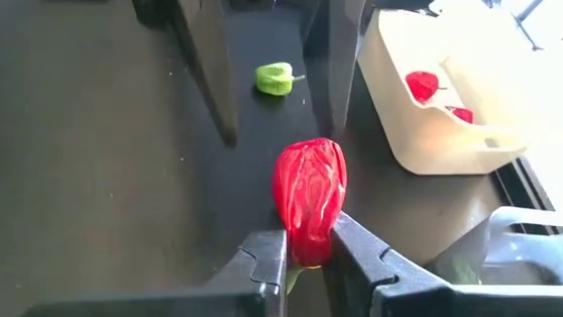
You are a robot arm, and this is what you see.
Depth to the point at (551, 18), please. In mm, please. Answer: 2370 millimeters.
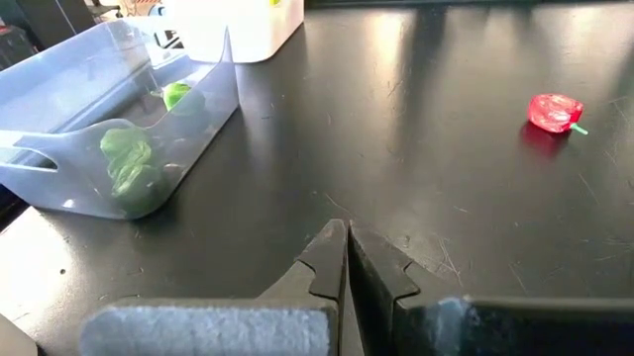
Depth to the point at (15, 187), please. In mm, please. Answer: 223 millimeters.
